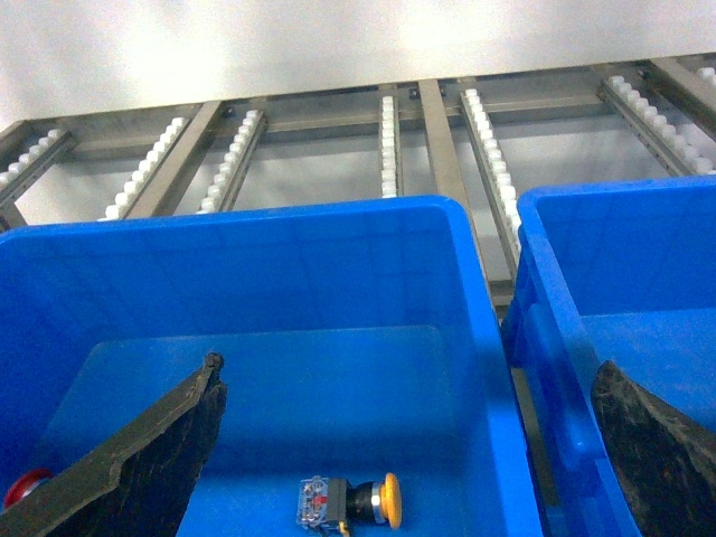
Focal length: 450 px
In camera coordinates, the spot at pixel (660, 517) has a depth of 0.081 m.
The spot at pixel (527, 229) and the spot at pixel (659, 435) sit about 0.289 m from each other.
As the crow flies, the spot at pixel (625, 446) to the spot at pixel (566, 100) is 1.015 m.
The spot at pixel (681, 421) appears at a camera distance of 0.082 m.
